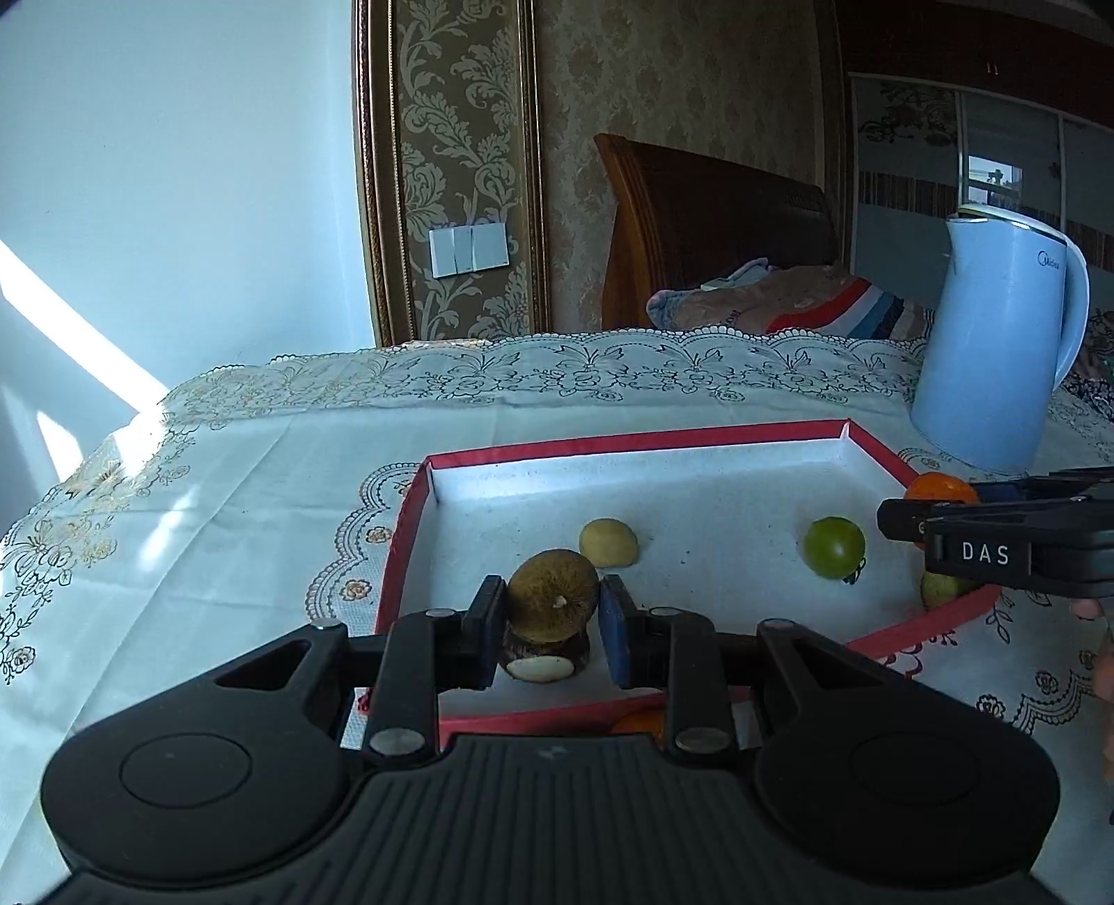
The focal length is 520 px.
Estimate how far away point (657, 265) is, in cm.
118.4
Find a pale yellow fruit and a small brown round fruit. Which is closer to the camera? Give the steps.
Pale yellow fruit: pixel (608, 541), depth ≈ 26.5 cm
Small brown round fruit: pixel (552, 603), depth ≈ 14.1 cm
Depths: 14.1 < 26.5
Answer: small brown round fruit
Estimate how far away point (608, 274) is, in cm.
123.9
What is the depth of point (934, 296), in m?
2.663
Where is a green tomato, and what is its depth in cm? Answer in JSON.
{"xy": [834, 547], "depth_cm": 24.2}
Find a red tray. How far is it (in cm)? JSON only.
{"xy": [627, 441], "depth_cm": 33.9}
